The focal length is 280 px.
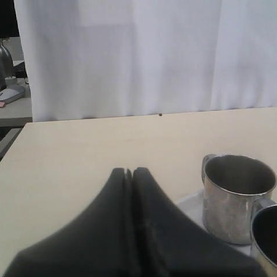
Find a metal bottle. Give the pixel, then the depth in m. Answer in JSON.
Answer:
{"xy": [0, 57], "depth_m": 1.035}

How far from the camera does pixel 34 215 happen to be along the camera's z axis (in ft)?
1.408

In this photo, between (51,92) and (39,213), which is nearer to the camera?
(39,213)

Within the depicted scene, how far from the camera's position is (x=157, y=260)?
55 mm

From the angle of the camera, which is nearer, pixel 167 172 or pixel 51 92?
pixel 167 172

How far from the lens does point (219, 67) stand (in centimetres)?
65.0

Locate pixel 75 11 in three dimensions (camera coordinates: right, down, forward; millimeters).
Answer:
(-130, -264, 578)

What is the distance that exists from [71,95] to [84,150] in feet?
0.553

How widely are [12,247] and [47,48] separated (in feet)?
1.373

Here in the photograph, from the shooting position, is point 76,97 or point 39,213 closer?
point 39,213

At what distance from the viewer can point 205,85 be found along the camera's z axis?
67.3 cm

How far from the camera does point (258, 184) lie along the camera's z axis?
0.362 metres

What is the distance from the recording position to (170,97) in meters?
0.689

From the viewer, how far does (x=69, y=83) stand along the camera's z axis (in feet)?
2.180

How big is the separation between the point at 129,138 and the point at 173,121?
127mm

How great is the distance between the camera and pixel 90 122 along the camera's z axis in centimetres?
70.3

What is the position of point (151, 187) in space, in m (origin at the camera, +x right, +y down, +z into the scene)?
(0.004, 0.017, 0.098)

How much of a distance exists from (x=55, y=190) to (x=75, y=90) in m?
0.284
